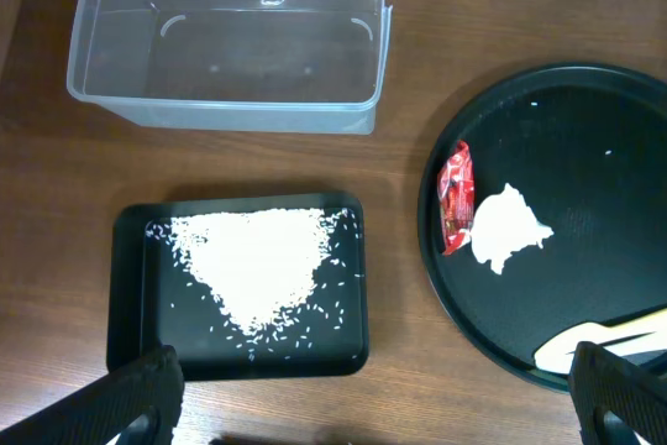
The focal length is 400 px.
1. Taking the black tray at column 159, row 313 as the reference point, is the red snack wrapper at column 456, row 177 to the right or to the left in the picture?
right
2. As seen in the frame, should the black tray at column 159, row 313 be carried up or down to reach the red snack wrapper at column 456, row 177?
up
